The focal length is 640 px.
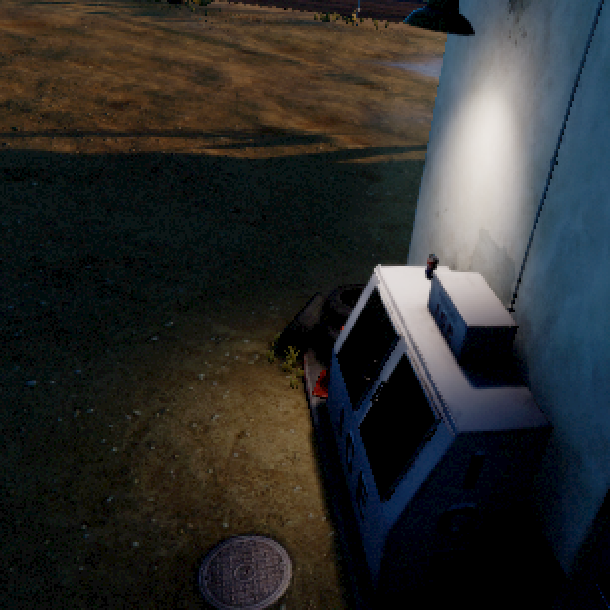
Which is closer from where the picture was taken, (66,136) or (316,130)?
(66,136)

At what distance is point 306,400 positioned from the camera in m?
6.15

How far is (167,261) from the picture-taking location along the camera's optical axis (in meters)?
8.57

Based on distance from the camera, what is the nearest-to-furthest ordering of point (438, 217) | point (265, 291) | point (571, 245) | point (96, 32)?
point (571, 245), point (438, 217), point (265, 291), point (96, 32)

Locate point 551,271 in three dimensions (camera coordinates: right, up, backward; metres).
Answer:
(1.48, 0.20, -3.64)

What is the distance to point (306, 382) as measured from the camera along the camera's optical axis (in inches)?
245

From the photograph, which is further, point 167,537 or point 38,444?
point 38,444

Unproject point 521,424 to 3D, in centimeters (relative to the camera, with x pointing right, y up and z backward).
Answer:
(128, -71, -357)

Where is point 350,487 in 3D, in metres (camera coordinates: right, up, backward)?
(0.37, -1.44, -4.89)

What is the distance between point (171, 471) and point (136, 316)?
255 centimetres

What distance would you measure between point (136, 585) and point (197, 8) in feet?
77.2

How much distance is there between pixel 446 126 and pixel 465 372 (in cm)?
238

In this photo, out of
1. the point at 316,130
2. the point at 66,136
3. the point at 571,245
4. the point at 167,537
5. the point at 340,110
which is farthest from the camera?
the point at 340,110

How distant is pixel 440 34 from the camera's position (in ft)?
84.2

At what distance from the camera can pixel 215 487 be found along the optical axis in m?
5.21

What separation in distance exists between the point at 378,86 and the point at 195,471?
584 inches

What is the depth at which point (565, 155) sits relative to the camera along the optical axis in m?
3.51

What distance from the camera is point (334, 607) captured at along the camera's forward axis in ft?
13.9

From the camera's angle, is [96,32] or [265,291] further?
[96,32]

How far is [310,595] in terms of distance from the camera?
4.34 metres

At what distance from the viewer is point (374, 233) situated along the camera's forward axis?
32.1 ft

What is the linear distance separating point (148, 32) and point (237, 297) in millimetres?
15215

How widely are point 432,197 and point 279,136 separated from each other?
27.3 ft
